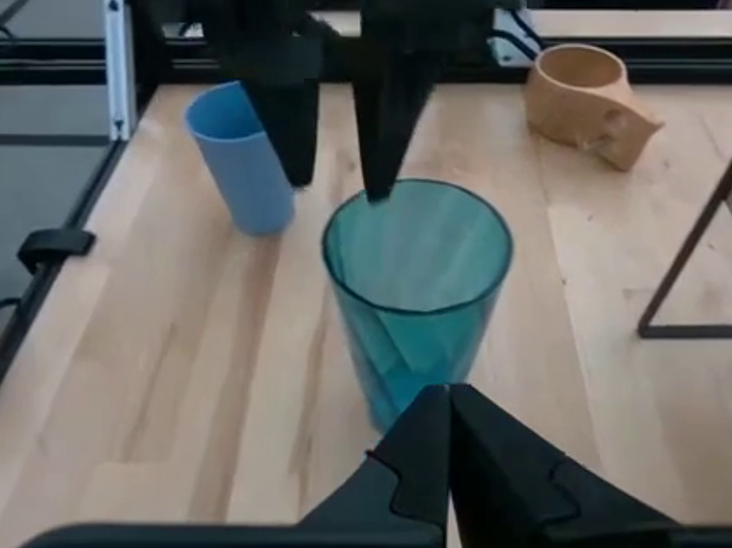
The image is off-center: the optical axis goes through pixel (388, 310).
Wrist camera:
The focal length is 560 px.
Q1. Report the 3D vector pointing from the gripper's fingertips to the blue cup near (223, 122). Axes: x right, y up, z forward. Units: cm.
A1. -14.6, 17.1, 34.7

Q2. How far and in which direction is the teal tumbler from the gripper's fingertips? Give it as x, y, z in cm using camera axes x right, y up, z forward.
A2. 0.4, 5.3, 20.3

